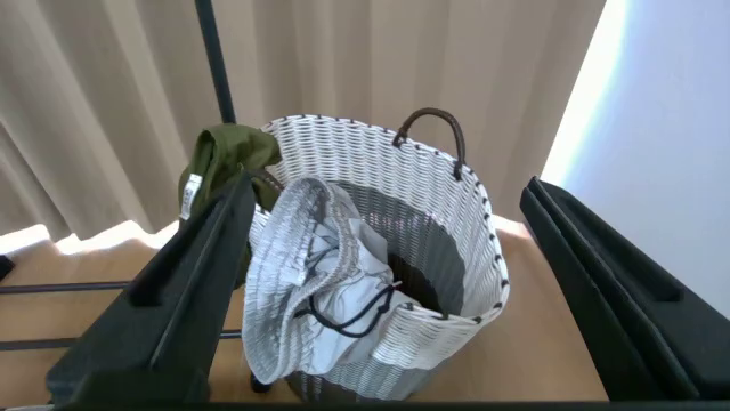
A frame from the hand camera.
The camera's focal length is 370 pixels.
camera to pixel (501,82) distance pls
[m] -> Roughly 0.921 m.
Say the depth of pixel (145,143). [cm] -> The depth is 86.6 cm.
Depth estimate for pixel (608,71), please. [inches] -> 29.2 in from the camera.
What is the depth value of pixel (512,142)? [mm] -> 1009 mm from the camera.
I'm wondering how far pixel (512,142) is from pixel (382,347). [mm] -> I get 788 mm.
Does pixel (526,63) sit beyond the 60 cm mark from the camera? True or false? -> True
